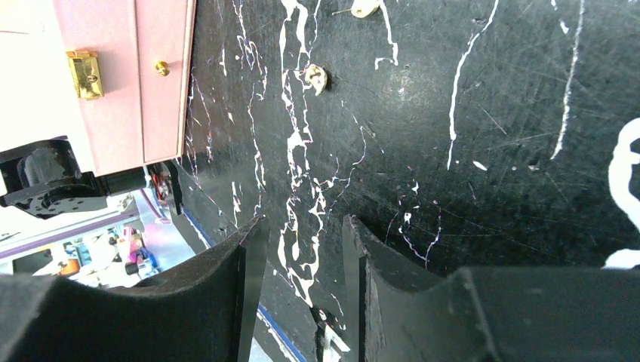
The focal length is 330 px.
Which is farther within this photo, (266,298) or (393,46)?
(266,298)

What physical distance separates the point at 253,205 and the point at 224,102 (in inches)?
2.92

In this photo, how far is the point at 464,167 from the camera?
10.2cm

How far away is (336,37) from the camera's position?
0.418 feet

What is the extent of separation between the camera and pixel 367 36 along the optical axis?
116 mm

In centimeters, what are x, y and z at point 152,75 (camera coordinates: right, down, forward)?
(-12.2, -7.9, 23.5)

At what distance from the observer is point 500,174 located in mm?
94

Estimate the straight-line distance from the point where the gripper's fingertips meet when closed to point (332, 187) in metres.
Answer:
0.022

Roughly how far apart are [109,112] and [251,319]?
20.6 centimetres

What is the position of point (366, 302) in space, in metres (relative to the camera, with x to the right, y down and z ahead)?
(0.012, 0.031, 0.085)

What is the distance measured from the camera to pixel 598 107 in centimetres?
7.3

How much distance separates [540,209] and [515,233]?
0.011 meters

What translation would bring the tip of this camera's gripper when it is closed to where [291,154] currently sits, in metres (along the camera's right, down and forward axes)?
(-0.008, -0.034, 0.026)

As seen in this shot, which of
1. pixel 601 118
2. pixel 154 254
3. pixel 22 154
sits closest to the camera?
pixel 601 118

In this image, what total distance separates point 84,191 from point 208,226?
0.548 ft

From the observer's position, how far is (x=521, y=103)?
0.084m

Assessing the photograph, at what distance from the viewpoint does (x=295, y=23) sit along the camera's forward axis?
143 millimetres

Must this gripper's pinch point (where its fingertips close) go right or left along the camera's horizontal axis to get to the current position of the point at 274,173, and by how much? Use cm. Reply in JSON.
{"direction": "left", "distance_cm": 2.0}

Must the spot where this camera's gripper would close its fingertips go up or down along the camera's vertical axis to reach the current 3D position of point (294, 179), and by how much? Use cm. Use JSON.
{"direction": "up", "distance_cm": 2.0}

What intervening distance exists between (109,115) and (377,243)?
0.761 feet

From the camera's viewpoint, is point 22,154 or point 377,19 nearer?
point 377,19

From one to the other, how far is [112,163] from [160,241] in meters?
0.380

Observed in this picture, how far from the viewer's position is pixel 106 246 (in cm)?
128.5

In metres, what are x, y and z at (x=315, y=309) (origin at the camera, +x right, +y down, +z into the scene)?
(-0.003, 0.079, 0.207)

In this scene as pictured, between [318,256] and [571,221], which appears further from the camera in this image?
[318,256]

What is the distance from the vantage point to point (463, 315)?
37 millimetres

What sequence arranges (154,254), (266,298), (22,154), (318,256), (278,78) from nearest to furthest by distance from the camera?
(278,78) → (318,256) → (266,298) → (22,154) → (154,254)
